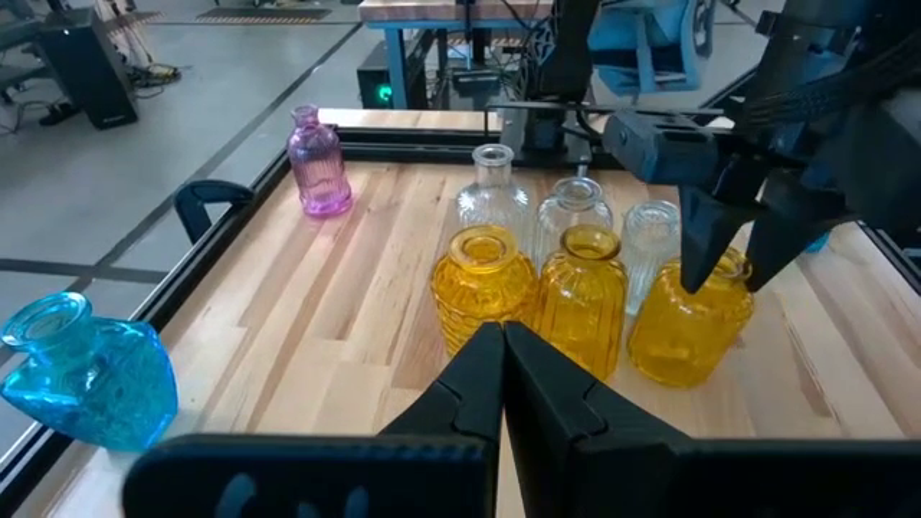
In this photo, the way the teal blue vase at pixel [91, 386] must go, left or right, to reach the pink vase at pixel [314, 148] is right.
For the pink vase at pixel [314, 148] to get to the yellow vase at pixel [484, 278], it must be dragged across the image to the right.
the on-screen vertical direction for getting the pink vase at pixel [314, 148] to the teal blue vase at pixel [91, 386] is down
